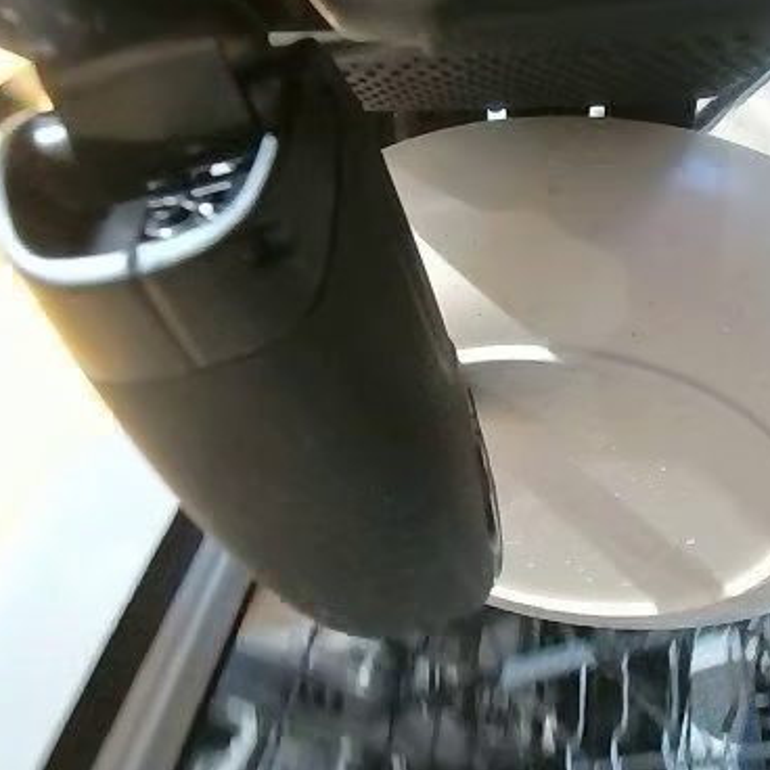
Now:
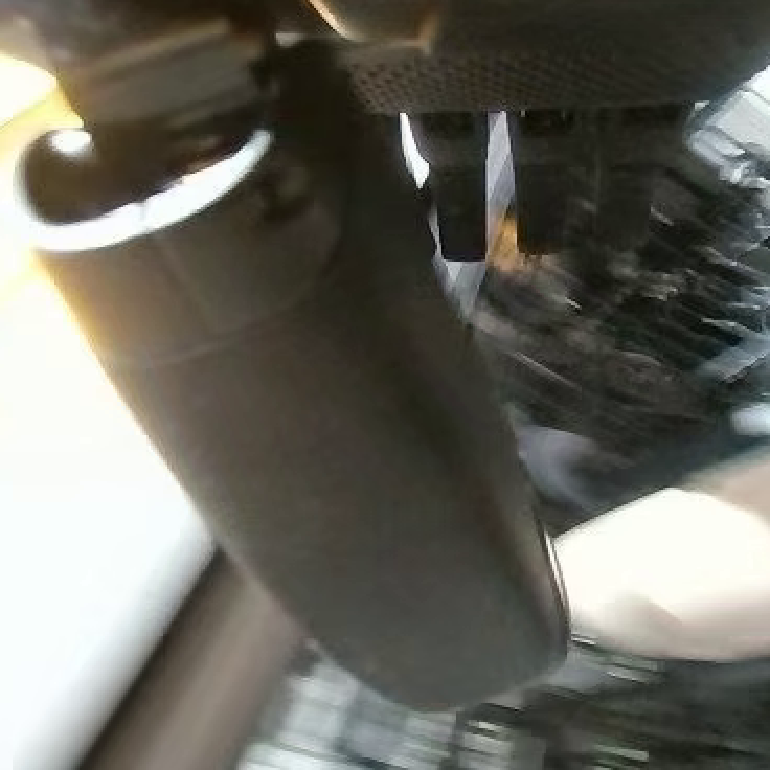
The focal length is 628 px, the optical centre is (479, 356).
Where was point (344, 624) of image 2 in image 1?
on the gripper
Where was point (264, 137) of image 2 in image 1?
moved
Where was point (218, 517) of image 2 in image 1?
on the gripper
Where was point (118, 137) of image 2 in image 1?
on the gripper
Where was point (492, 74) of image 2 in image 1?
on the gripper
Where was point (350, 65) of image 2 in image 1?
on the gripper
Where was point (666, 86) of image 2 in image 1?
on the gripper
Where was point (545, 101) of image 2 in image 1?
on the gripper
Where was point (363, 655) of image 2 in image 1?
on the gripper
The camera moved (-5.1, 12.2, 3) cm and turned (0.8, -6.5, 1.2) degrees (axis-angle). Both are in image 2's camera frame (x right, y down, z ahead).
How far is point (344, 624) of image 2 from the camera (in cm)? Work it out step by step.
Match in image 1: it moves with the camera, so can't triangulate
Depth by eye ≈ 8.6 cm
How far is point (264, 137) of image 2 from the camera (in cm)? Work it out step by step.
Match in image 1: it moved, so can't triangulate
Depth by eye ≈ 5.1 cm
